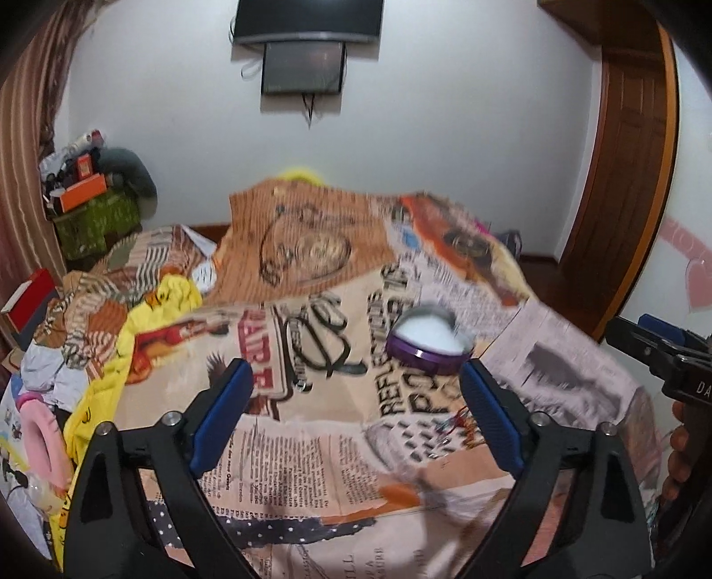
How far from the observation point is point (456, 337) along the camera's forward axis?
0.32m

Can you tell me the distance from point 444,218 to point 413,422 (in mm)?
705

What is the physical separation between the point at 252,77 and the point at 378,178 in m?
0.90

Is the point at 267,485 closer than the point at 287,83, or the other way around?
the point at 267,485

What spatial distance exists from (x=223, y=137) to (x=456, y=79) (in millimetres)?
1315

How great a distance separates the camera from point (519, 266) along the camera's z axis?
1.85 meters

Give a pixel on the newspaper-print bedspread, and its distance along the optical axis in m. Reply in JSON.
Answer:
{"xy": [311, 445], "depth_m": 0.202}

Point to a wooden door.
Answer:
[623,156]

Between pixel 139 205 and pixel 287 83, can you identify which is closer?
pixel 287 83

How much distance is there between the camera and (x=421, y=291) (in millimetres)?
405

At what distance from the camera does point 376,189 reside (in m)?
1.48

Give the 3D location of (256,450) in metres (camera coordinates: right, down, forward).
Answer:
(-0.083, 0.136, 0.187)

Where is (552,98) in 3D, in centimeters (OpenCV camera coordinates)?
(132.4, -127.8, 115.0)

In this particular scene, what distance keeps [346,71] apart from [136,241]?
124.9cm

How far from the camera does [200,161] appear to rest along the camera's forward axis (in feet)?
3.98

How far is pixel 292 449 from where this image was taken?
19.6 centimetres

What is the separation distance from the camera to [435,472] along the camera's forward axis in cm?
17.1

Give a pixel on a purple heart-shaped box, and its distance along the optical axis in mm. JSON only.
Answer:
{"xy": [426, 341], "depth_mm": 302}

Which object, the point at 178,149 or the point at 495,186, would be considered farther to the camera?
the point at 495,186

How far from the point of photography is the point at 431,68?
1082 mm
